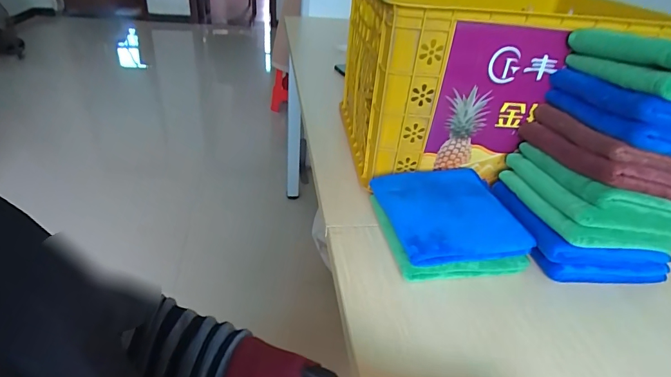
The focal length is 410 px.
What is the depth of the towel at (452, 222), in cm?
55.3
